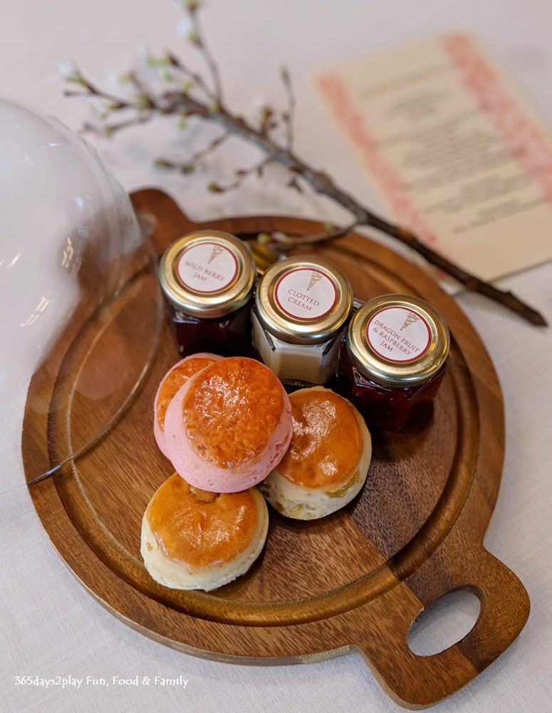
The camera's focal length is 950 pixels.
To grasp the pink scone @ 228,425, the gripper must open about 52 mm.
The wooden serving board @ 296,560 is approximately 238 mm in width.
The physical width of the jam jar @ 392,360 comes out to 48 mm.
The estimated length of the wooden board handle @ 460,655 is 75 mm.
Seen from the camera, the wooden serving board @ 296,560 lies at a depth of 429 mm.
